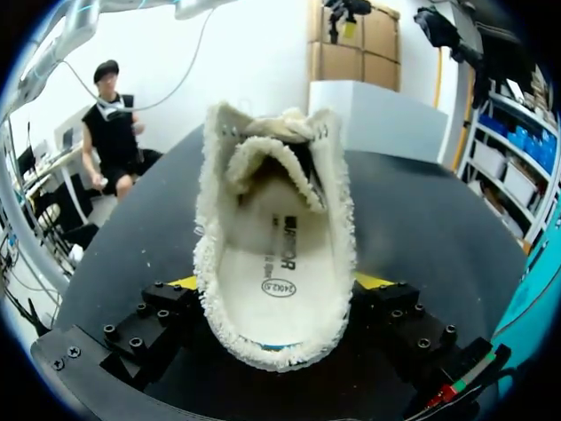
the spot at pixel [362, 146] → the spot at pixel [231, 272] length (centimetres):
35
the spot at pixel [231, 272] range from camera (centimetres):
9
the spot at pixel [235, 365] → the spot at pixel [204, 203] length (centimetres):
9
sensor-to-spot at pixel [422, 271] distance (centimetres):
12
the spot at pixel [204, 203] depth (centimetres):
9
